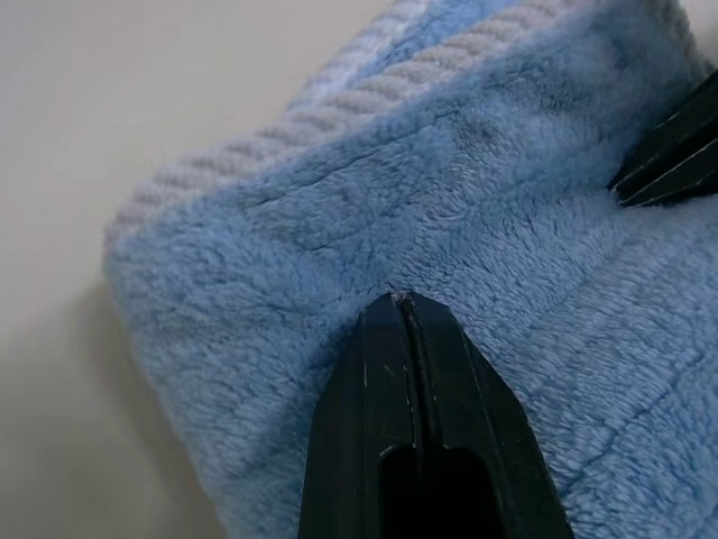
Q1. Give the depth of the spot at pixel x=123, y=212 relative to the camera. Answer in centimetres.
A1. 8.7

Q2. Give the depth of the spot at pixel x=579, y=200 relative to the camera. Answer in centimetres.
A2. 10.7

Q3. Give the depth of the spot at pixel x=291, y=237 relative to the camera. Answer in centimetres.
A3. 8.7

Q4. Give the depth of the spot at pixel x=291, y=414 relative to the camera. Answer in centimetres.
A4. 8.0

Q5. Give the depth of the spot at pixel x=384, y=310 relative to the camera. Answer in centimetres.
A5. 8.1

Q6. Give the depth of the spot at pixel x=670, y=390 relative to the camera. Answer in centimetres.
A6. 7.7

